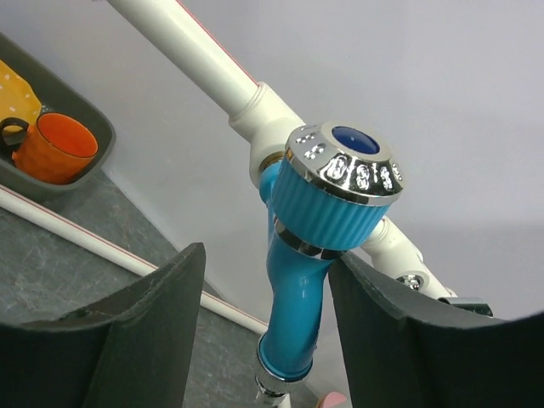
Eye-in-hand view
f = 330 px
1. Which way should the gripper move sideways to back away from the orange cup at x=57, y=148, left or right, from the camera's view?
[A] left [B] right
B
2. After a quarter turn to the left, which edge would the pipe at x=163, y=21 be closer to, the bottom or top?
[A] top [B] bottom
B
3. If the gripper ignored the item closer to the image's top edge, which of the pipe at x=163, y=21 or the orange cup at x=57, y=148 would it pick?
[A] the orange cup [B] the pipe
A
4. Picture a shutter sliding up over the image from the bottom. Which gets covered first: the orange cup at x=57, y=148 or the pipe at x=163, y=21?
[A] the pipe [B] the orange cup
B
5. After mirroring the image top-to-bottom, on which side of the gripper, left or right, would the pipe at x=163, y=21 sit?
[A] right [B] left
B
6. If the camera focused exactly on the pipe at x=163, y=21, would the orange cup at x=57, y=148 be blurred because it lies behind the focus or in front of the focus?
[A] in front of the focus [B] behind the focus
B
